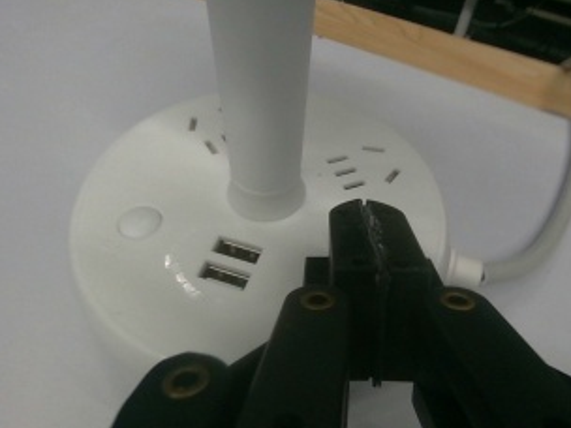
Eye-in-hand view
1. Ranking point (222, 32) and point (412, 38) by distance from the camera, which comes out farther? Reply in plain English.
Checking point (222, 32) against point (412, 38), the farther from the camera turns out to be point (412, 38).
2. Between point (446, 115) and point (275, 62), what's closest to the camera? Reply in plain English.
Comparing point (446, 115) and point (275, 62), the smaller distance from the camera belongs to point (275, 62).
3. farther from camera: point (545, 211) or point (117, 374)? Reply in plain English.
Measured from the camera, the farther of point (545, 211) and point (117, 374) is point (545, 211).
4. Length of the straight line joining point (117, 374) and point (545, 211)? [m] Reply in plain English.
In the real scene, point (117, 374) and point (545, 211) are separated by 0.17m, point to point.
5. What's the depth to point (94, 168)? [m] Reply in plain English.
Relative to the camera, point (94, 168) sits at a depth of 0.14m.
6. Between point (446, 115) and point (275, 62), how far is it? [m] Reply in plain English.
The 3D distance between point (275, 62) and point (446, 115) comes to 0.15m.
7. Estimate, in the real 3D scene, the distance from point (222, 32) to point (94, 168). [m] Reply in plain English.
Taking depth into account, point (222, 32) and point (94, 168) are 0.07m apart.
